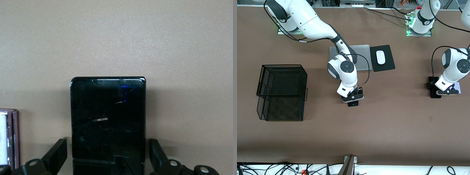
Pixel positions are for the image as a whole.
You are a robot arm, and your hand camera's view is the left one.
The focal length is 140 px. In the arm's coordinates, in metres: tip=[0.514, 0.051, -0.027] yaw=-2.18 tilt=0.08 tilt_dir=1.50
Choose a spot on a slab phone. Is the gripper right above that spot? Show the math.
Slab phone: at (108, 116)
Where the gripper would land: (108, 142)
Error right in the picture ≈ 0.004 m
Error up in the picture ≈ 0.041 m
Picture right, in the arm's axes = (cos(yaw), sin(yaw)) = (cos(-2.18), sin(-2.18)) = (-0.572, -0.820)
Picture up, in the arm's axes = (-sin(yaw), cos(yaw)) = (0.820, -0.572)
Move = error right × picture right + error up × picture up = 0.004 × (-0.572, -0.820) + 0.041 × (0.820, -0.572) = (0.031, -0.027) m
Goal = tip + move = (0.514, 0.051) + (0.031, -0.027) = (0.545, 0.024) m
Length of the move = √(0.031² + (-0.027)²) = 0.041 m
Lined up (within 0.02 m)? 0.041 ≥ 0.02, so no
